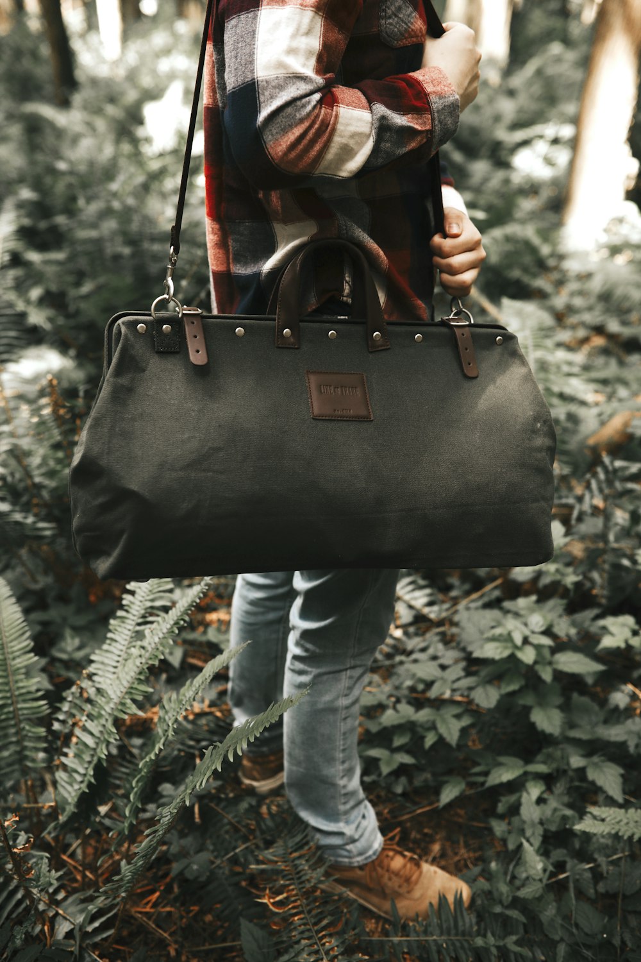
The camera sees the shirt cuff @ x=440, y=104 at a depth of 1.243 meters.
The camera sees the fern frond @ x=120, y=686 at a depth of 1.562 meters.
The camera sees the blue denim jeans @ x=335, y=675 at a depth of 1.456 meters.
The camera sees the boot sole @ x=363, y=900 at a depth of 1.568 meters.
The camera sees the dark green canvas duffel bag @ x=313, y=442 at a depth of 1.244 meters.
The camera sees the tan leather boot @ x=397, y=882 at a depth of 1.558 meters.
